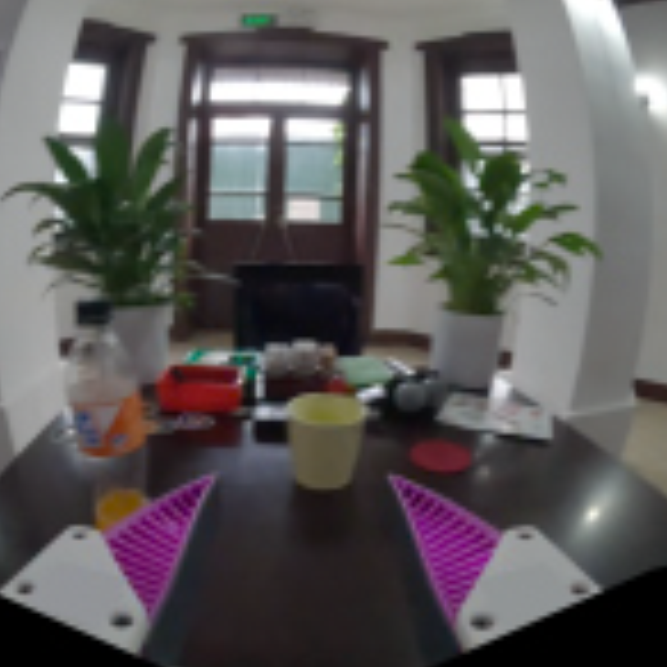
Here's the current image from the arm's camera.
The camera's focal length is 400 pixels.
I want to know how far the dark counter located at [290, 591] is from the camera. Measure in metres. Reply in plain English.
The distance between the lens and the dark counter located at [290, 591] is 0.292 m.
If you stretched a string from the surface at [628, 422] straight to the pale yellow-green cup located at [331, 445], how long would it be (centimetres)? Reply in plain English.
The vector from the surface at [628, 422] to the pale yellow-green cup located at [331, 445] has a length of 156.9 cm.
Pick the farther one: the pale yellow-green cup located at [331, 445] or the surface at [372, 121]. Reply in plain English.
From the camera's viewpoint, the farther of the pale yellow-green cup located at [331, 445] and the surface at [372, 121] is the surface at [372, 121].
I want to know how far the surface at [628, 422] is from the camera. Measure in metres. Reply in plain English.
The surface at [628, 422] is at a depth of 1.312 m.
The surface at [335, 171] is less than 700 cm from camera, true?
yep
